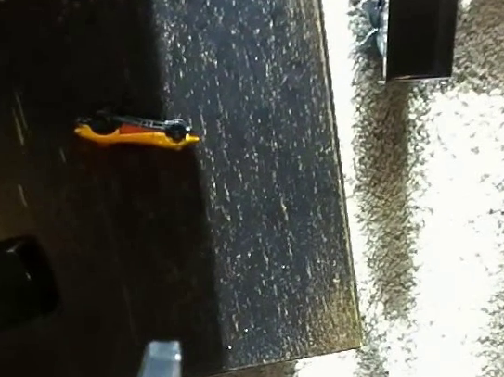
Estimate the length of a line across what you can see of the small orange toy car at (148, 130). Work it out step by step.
Real span: about 7.3 cm
Endpoints: (75, 126), (197, 134)
Span in the image = sqrt((197 - 75)^2 + (134 - 126)^2) = 122 px
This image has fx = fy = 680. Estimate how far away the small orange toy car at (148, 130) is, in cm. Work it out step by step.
Depth = focal length * real span / span in the image = 680 * 7.3 / 122 = 40.7 cm
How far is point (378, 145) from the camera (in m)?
0.850
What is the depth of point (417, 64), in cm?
73.4
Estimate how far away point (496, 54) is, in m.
0.820
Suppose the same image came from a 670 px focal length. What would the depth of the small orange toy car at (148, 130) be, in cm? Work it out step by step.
Depth = focal length * real span / span in the image = 670 * 7.3 / 122 = 40.1 cm
